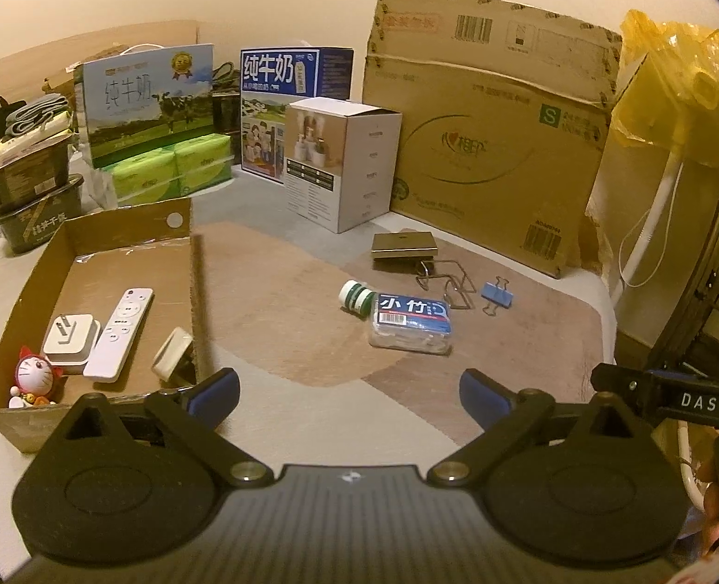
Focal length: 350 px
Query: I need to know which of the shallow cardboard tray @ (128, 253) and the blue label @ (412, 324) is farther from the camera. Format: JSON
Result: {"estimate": "shallow cardboard tray"}
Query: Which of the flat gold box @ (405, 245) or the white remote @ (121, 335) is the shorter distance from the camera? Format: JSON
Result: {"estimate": "white remote"}
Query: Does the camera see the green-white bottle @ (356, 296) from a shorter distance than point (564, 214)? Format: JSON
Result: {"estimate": true}
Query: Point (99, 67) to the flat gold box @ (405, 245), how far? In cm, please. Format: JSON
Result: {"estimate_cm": 59.5}
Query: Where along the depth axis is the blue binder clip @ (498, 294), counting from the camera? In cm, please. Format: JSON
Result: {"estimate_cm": 42.6}
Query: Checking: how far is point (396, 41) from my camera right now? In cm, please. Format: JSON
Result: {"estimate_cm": 45.1}
